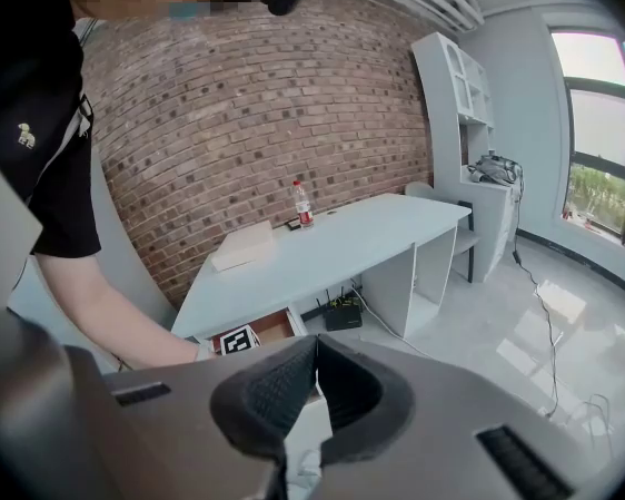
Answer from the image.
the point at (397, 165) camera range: 1.084 m
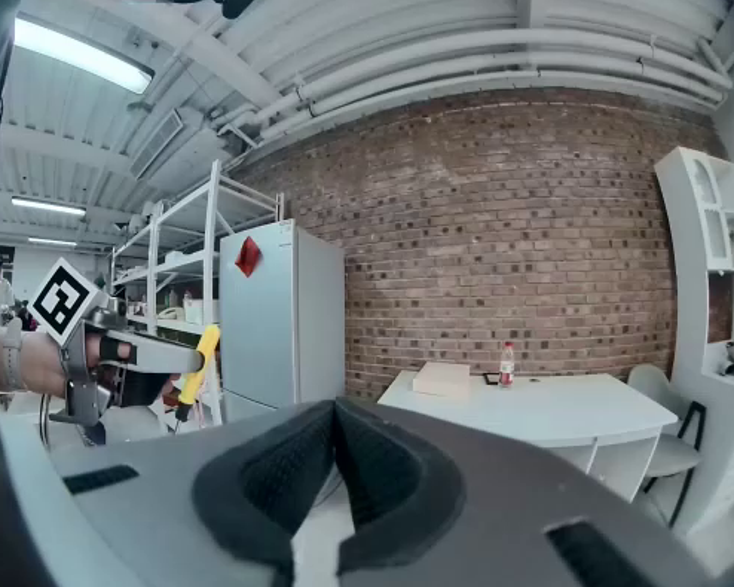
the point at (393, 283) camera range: 1.374 m
